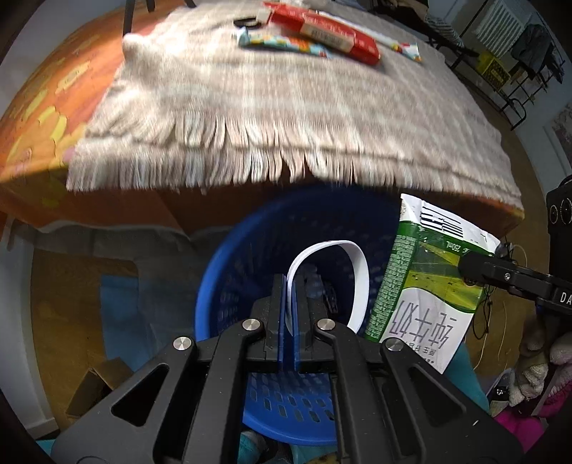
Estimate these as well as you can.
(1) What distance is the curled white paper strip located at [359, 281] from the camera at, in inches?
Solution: 5.5 inches or so.
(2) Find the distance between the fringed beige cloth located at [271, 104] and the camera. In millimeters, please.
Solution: About 142 millimeters from the camera.
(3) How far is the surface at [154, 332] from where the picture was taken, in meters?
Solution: 0.318 meters, roughly.
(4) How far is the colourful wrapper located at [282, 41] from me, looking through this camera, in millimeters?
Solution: Somewhere near 163 millimeters.
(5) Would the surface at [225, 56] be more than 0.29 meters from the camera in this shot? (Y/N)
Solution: N
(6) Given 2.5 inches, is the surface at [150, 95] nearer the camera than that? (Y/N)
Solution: N
